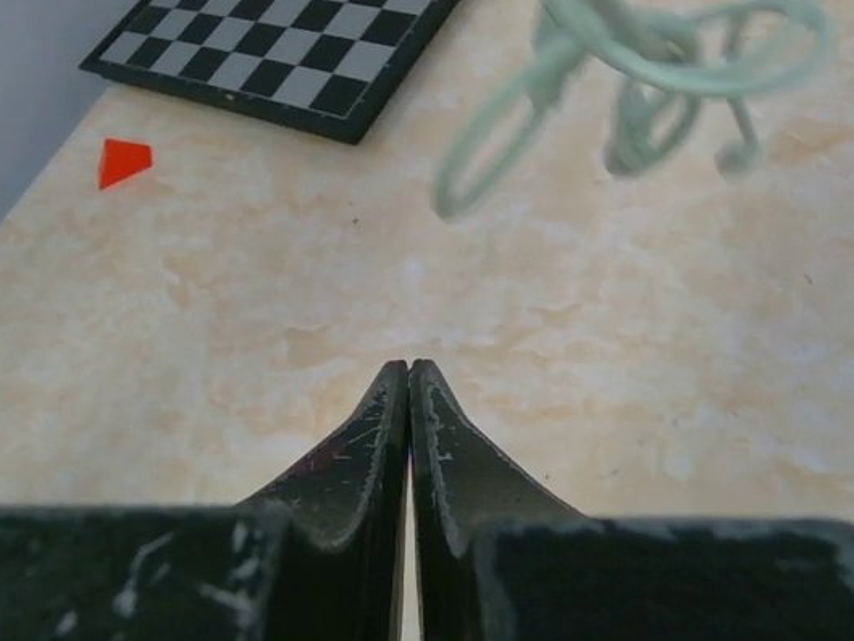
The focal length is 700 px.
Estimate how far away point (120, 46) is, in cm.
62.3
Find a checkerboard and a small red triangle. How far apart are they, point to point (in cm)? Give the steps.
Checkerboard: at (280, 31), depth: about 56.2 cm
Small red triangle: at (128, 159), depth: about 55.8 cm
Difference in the image plane: about 15.9 cm
Depth difference = 56.2 - 55.8 = 0.4 cm
Distance = sqrt(difference in the image plane^2 + depth difference^2) = sqrt(15.9^2 + 0.4^2) = 15.9 cm
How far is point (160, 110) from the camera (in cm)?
58.6
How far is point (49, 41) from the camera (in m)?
0.62
